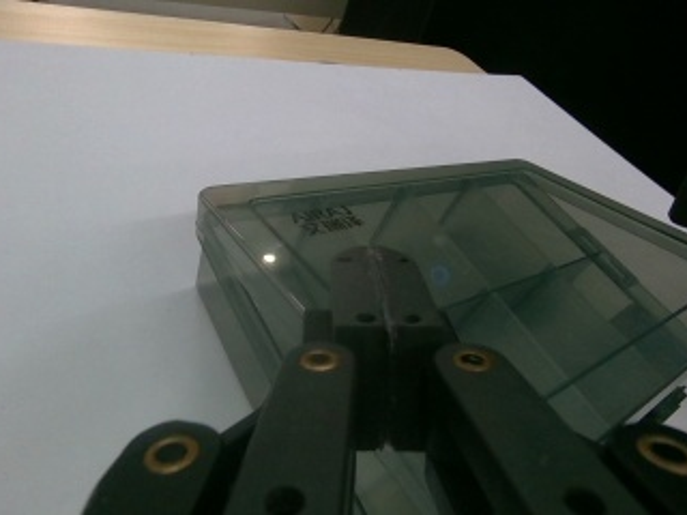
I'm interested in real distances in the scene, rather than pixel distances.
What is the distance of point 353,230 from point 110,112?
0.156 meters

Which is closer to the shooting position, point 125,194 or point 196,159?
point 125,194

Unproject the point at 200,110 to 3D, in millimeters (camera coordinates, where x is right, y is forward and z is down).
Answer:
(-86, 275, -88)

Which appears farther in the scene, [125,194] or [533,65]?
[533,65]

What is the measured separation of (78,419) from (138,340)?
3.3cm

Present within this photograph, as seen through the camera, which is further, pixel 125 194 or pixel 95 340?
pixel 125 194

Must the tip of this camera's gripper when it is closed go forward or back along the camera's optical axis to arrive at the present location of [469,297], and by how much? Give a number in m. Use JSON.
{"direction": "forward", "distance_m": 0.072}

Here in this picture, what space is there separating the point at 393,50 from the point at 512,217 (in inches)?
13.95

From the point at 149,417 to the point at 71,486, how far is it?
0.091ft

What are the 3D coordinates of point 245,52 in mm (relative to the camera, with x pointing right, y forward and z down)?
(-84, 396, -176)

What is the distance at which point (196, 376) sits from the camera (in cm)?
16.4

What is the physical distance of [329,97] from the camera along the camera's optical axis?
13.59 inches

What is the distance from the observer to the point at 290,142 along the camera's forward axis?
286mm

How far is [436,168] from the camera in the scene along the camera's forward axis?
247 mm

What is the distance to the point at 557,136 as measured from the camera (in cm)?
45.9

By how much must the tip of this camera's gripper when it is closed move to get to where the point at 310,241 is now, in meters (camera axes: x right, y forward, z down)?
(-0.017, 0.055, -0.013)

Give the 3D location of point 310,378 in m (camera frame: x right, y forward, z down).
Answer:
(-0.005, 0.066, 0.017)

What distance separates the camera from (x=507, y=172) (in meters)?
0.270

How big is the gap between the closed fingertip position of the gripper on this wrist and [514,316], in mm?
96

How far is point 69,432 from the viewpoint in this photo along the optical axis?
0.450ft

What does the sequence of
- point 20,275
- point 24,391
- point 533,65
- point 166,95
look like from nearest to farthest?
point 24,391, point 20,275, point 166,95, point 533,65

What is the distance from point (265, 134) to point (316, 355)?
23.4 cm

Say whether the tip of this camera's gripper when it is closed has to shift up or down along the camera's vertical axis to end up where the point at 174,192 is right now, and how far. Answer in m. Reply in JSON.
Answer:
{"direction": "up", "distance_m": 0.039}

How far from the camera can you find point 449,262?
19.7 centimetres

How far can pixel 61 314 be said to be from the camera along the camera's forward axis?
0.527 feet

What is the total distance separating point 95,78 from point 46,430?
0.673ft

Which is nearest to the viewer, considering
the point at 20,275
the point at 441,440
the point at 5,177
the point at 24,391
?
the point at 441,440
